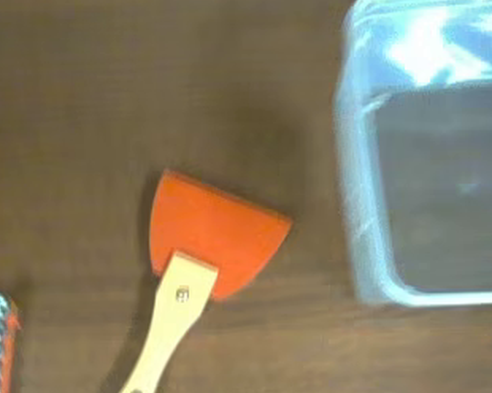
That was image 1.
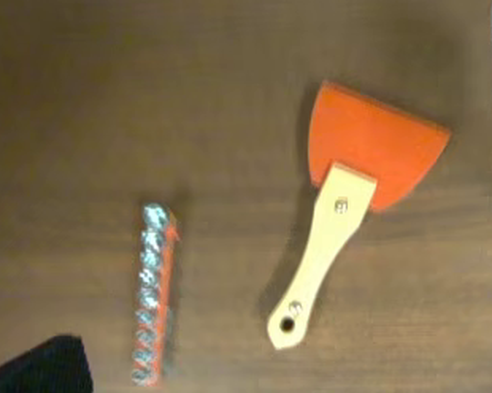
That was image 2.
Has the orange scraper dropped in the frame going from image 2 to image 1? Yes
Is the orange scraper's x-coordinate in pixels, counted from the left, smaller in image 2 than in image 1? No
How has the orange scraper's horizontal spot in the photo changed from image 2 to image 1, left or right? Left
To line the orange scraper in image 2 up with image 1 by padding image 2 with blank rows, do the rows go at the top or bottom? Top
